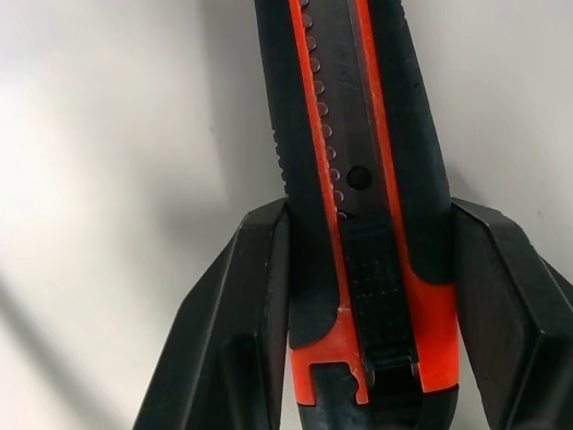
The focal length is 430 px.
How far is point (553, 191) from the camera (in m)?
0.102
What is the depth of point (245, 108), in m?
0.096
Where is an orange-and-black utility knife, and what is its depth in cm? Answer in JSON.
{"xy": [373, 329], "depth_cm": 8.8}
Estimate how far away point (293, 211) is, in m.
0.089
